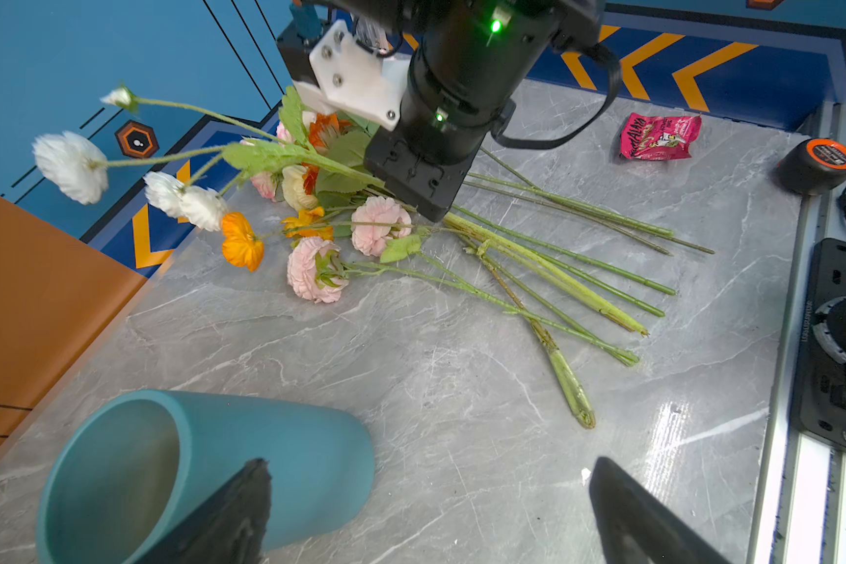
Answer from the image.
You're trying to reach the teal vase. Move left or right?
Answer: left
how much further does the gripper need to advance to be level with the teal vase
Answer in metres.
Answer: 0.081 m
